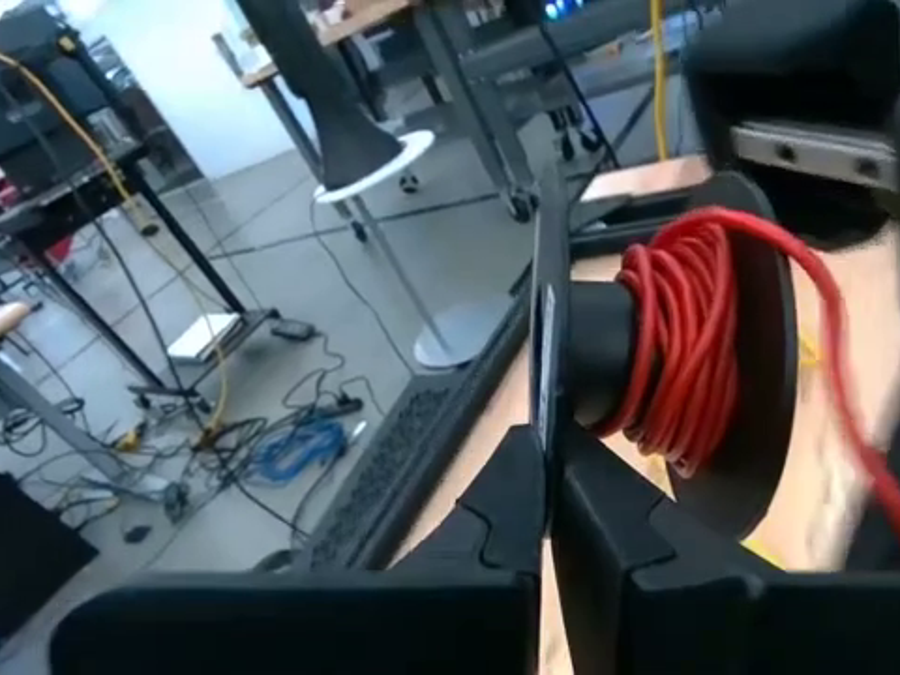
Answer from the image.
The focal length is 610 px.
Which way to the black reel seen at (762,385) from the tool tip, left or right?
Should be right.
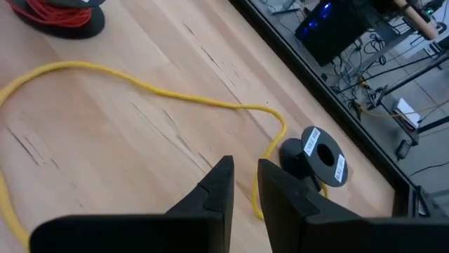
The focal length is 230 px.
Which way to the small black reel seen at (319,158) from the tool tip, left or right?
Should be right.
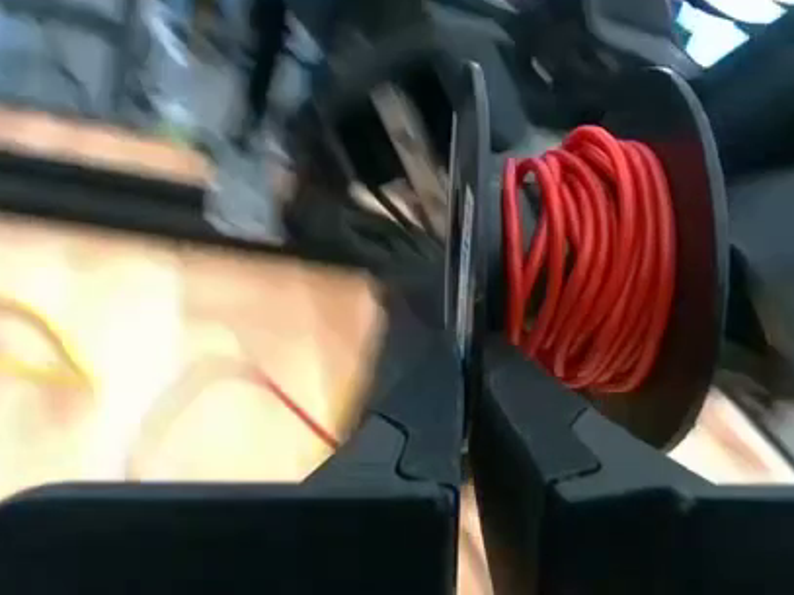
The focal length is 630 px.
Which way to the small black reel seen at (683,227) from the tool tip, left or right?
Should be right.
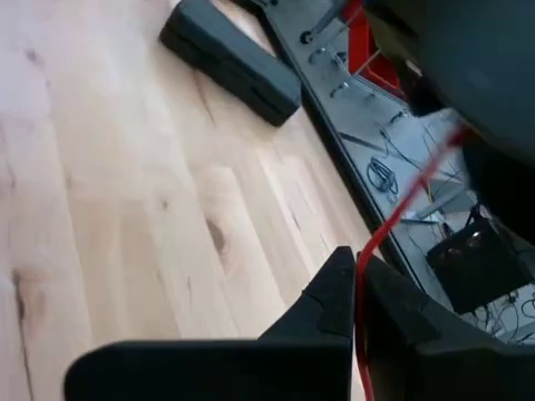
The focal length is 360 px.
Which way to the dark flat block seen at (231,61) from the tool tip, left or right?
Should be left.
